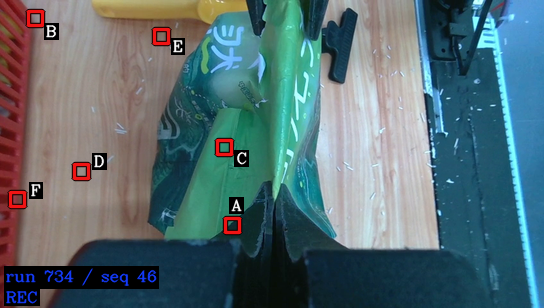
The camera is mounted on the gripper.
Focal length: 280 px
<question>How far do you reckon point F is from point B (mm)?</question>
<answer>Best guess: 196 millimeters.</answer>
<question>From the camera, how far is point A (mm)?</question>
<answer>Approximately 90 millimeters.</answer>
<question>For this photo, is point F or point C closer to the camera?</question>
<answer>Going with point C.</answer>
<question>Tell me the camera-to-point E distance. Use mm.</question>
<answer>Around 320 millimeters.</answer>
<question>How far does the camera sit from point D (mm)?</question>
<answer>Roughly 284 millimeters from the viewpoint.</answer>
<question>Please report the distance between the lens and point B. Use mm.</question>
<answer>I'd say 298 millimeters.</answer>
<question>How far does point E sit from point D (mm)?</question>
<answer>Around 174 millimeters.</answer>
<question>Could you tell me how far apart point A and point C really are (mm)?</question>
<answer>Looks like 85 millimeters.</answer>
